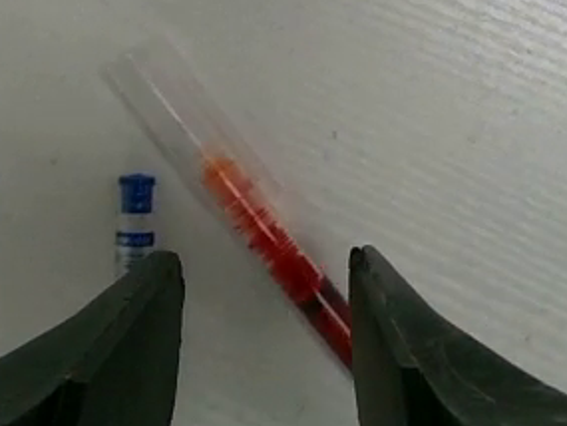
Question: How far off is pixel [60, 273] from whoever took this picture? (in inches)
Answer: Pixel [60, 273] has a depth from the camera of 7.0 inches.

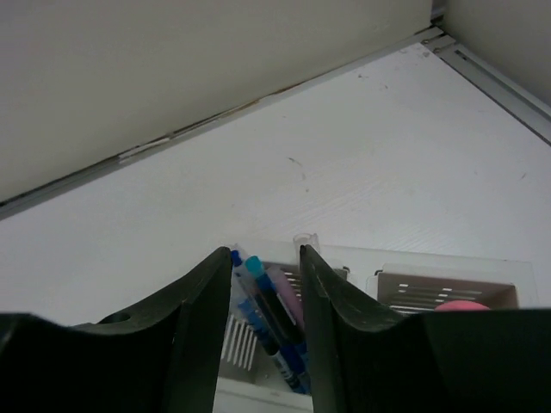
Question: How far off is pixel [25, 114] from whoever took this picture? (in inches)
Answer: Pixel [25, 114] has a depth from the camera of 17.1 inches.

